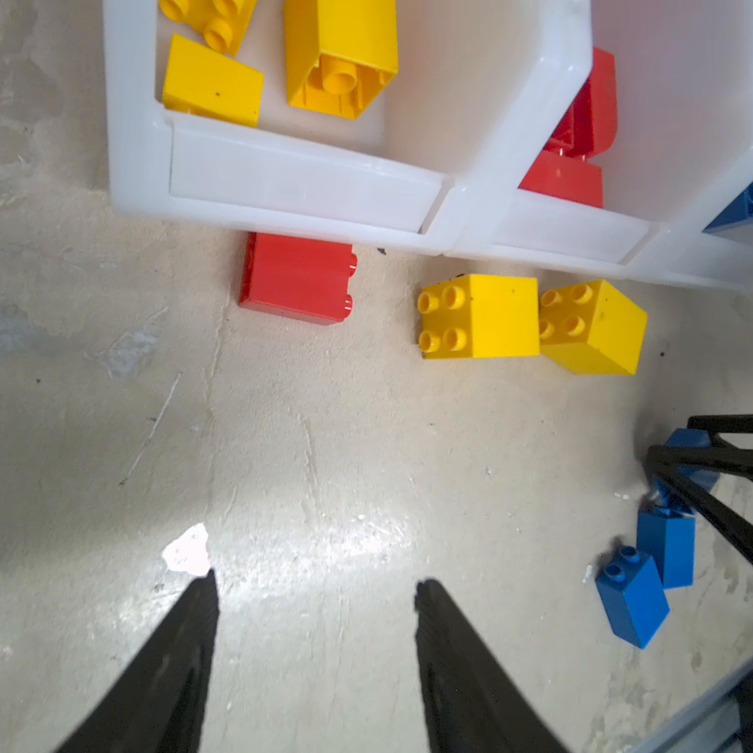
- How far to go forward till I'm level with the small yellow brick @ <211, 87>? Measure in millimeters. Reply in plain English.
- Roughly 101 millimetres.
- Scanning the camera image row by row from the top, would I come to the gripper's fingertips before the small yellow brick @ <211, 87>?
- No.
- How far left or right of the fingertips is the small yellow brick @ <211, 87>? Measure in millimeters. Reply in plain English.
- Approximately 37 millimetres left.
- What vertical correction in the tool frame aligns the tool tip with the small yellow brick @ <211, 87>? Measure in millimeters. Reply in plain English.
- 102 millimetres up relative to the gripper axis.
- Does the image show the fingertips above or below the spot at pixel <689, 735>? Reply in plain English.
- In the image, the fingertips are above the spot at pixel <689, 735>.
